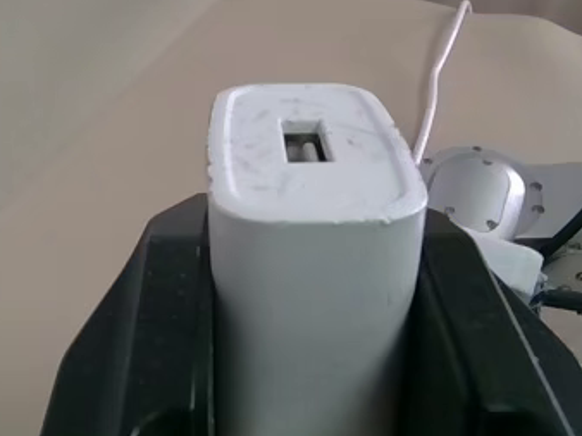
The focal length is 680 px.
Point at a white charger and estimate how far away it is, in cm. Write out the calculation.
Location: (312, 267)
Edge pixels: (217, 309), (410, 305)
Apparent span = √((410 - 217)² + (309 - 305)²) = 193 px
Physical span ≈ 2.0 cm
Distance = focal length × physical span / apparent span = 680 × 2.0 / 193 = 7.0 cm
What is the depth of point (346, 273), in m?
0.066
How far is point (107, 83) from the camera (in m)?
0.542
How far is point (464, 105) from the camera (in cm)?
55.6
